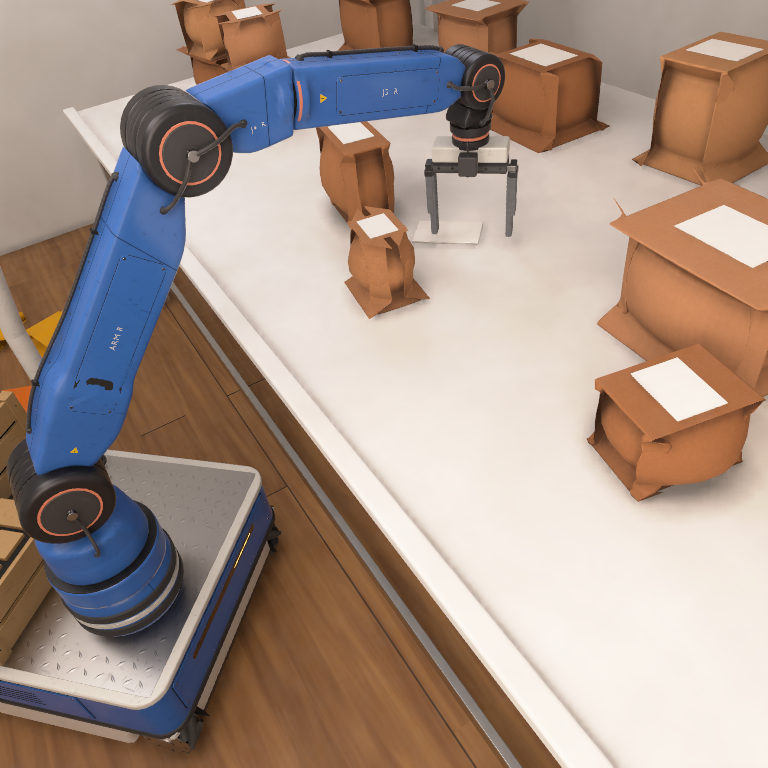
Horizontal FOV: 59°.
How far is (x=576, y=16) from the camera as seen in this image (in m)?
2.587

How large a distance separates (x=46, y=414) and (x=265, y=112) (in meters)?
0.521

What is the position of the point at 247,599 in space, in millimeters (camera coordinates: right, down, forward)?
(-301, 475, 1491)

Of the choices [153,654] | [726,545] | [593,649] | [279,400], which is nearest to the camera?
[593,649]

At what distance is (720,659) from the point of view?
67.3 cm

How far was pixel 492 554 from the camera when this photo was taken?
790mm

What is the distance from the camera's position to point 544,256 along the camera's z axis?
4.047 feet

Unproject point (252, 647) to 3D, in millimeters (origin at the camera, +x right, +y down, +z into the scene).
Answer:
(-289, 579, 1487)

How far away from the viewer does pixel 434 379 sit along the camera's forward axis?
40.27 inches

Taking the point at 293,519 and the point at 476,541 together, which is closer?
the point at 476,541

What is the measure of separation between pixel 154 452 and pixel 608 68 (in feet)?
7.035

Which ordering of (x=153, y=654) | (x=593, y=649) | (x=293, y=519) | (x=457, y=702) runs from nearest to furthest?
(x=593, y=649) < (x=153, y=654) < (x=457, y=702) < (x=293, y=519)

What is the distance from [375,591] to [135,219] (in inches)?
39.77

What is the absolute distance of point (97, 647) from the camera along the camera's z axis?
123.2 cm

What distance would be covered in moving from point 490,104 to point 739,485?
26.74 inches

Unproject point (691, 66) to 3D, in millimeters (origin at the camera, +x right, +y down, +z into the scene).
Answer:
(572, -590, 1258)

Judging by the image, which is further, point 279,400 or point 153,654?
point 279,400

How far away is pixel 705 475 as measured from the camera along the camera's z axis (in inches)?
30.45

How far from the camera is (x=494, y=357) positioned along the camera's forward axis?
3.427 feet

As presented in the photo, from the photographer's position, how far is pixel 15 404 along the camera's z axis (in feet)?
4.975

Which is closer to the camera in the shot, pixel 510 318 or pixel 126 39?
pixel 510 318

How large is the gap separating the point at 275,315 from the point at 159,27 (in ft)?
7.353

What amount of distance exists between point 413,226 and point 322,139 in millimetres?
261
